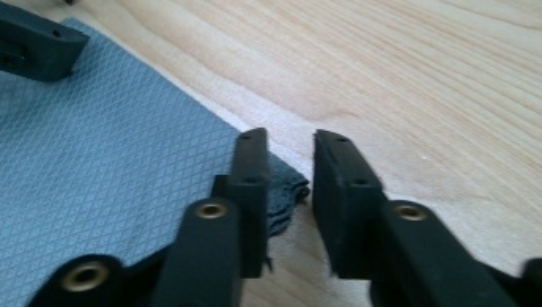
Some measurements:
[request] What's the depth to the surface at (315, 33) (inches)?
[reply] Around 5.9 in
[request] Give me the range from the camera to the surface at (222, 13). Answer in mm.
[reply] Around 155 mm
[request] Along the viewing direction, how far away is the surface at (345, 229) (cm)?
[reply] Around 7.3 cm
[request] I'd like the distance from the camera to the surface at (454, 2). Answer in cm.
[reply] Around 16.1 cm
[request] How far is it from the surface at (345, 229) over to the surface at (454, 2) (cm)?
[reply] Around 14.3 cm
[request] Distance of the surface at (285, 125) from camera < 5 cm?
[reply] Nope
